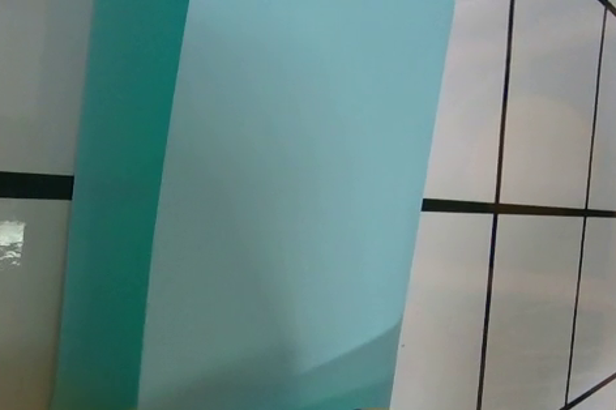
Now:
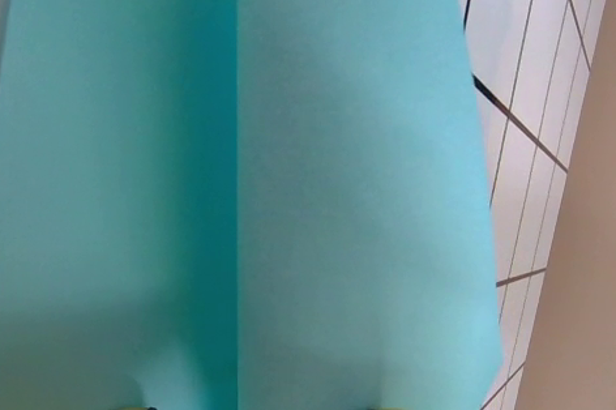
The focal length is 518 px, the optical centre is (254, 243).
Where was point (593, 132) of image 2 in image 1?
out of view
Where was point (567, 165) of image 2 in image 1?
out of view
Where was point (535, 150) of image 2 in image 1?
out of view
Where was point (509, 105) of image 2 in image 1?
out of view
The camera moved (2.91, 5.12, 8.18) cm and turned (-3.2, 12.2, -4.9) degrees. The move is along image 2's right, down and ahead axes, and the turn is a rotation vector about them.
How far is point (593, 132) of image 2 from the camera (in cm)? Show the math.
Same point in image 1: out of view, so can't triangulate
Estimated depth ≈ 57.0 cm
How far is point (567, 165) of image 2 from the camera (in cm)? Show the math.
Same point in image 1: out of view, so can't triangulate
Estimated depth ≈ 50.7 cm
